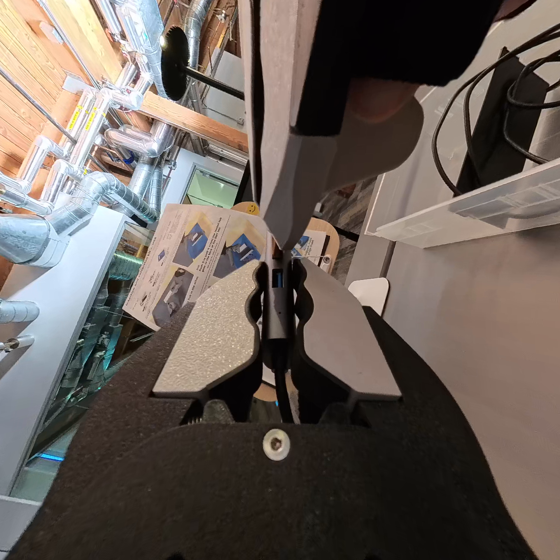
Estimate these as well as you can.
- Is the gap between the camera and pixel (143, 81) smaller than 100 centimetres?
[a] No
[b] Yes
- a
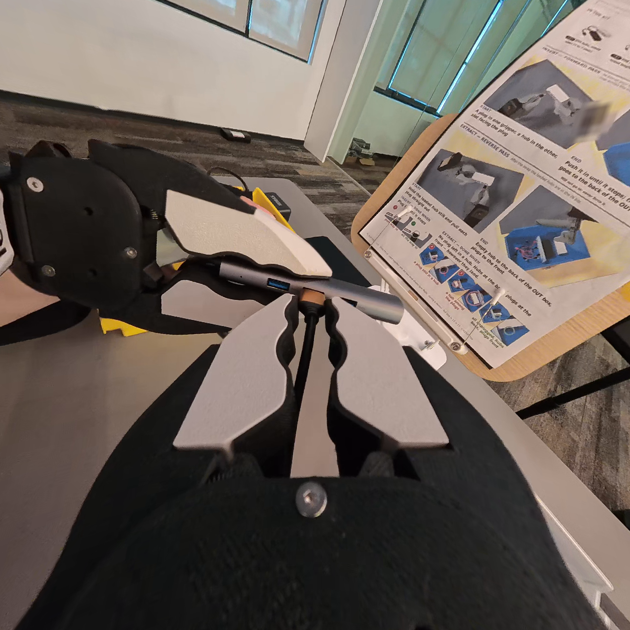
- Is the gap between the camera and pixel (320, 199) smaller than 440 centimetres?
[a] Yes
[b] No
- a
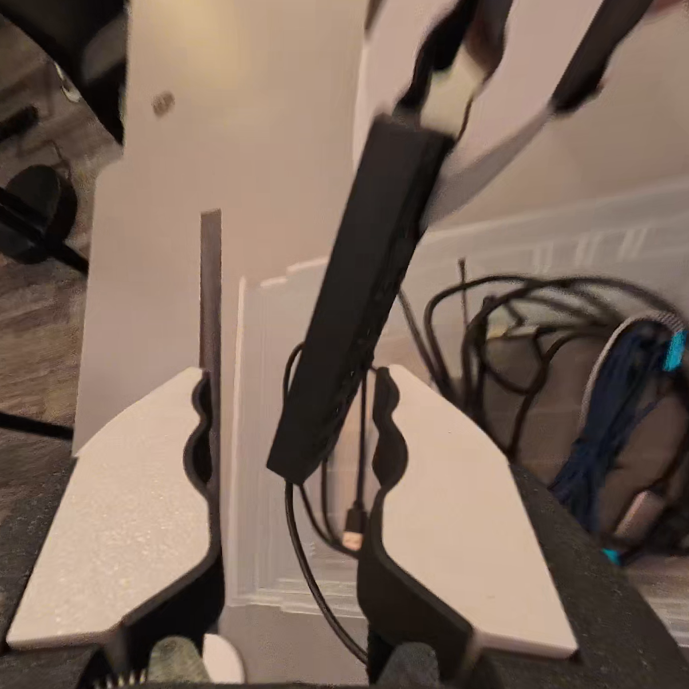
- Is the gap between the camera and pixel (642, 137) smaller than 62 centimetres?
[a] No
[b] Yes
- b
